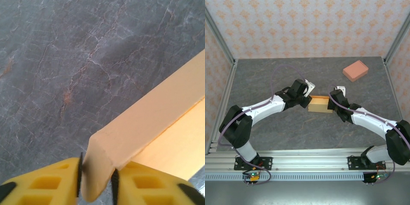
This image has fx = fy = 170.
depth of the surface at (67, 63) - 23.3 cm
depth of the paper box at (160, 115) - 8.5 cm
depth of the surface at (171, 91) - 9.4 cm
